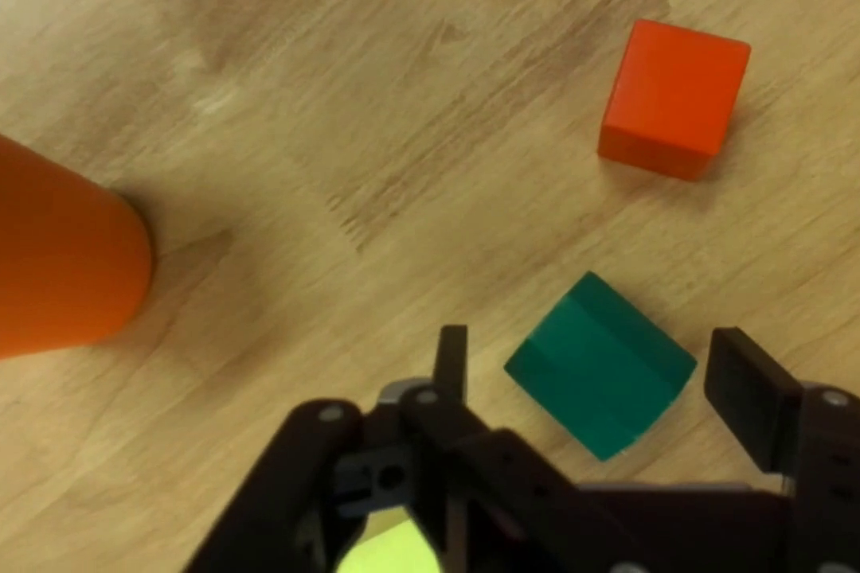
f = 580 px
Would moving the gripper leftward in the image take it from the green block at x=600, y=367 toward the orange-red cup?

Yes.

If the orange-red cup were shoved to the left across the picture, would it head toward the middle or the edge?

The edge.

